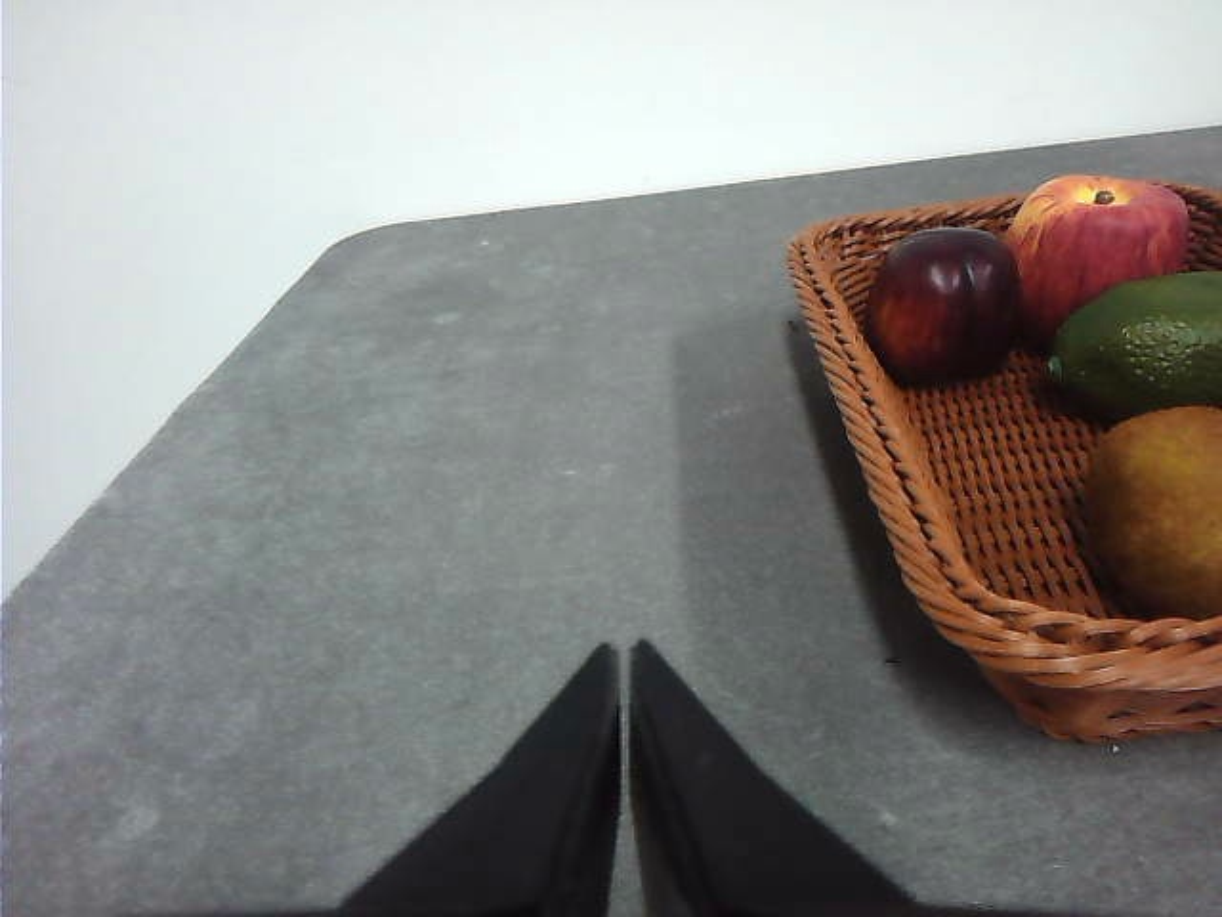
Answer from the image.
The dark red fruit seen at <942, 302> is roughly 0.062 metres across.
The distance from the camera to the brownish oval fruit seen at <1158, 509> is 0.237 metres.
The distance of the dark red fruit seen at <942, 302> from the brownish oval fruit seen at <1158, 509> is about 0.136 metres.
